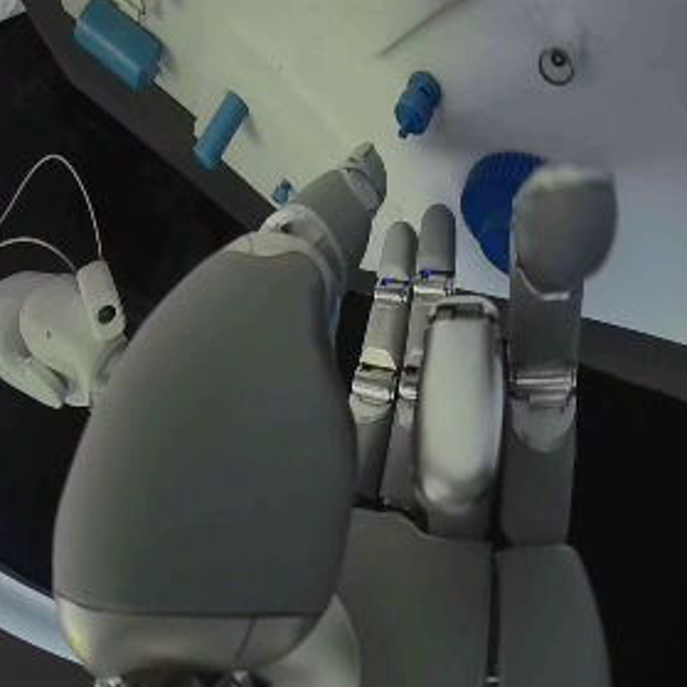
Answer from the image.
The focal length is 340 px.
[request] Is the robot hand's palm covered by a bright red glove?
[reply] No, it's bare grey
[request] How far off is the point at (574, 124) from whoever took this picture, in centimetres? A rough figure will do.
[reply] 9 centimetres
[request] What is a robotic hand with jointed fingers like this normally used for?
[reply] Grasping and handling objects
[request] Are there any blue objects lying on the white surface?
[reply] Yes, several
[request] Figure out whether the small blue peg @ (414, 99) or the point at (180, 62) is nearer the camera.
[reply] the small blue peg @ (414, 99)
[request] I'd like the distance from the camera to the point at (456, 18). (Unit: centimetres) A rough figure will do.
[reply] 8 centimetres
